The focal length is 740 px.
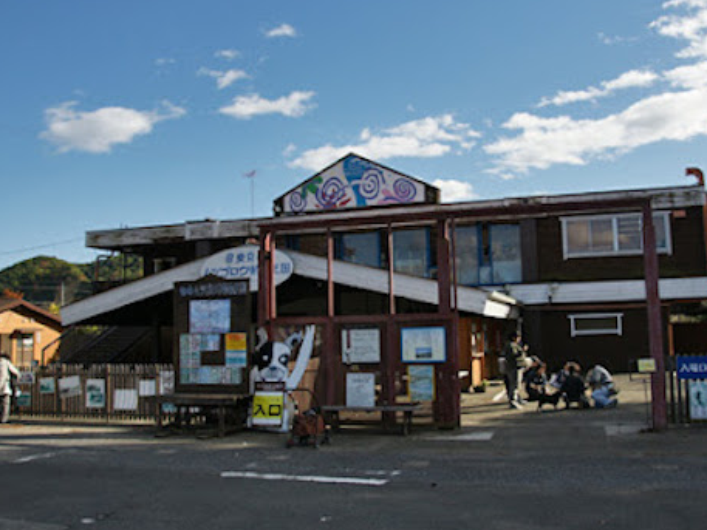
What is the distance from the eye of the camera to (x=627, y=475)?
889cm

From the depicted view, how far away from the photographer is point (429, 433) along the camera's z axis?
1335 cm

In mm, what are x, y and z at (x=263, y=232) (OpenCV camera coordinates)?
(-1774, -645, 14832)

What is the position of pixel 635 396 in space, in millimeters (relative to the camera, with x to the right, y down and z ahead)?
(7033, 3285, 18406)

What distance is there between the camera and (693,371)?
1229cm

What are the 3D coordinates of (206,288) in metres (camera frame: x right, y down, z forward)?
(-2.82, 0.45, 14.44)

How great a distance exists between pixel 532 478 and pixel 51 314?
138 ft

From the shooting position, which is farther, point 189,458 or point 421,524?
point 189,458

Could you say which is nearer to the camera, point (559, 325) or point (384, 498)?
point (384, 498)

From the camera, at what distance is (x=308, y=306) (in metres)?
26.3

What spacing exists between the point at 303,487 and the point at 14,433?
9097mm

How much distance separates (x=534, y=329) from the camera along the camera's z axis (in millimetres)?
25051

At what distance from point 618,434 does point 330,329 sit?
5404 mm

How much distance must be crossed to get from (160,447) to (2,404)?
6692 millimetres

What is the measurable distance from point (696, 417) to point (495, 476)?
208 inches

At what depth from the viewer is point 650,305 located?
12246mm

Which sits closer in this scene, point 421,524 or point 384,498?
point 421,524

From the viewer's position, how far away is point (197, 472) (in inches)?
409

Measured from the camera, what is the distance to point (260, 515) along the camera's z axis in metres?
7.65

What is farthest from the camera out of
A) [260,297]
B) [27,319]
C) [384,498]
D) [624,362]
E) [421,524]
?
[27,319]

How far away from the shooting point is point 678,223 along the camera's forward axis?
78.7 feet

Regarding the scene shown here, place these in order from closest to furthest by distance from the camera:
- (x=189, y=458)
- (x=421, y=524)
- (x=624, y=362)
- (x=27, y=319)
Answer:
(x=421, y=524) < (x=189, y=458) < (x=624, y=362) < (x=27, y=319)

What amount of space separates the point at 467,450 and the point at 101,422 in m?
9.27
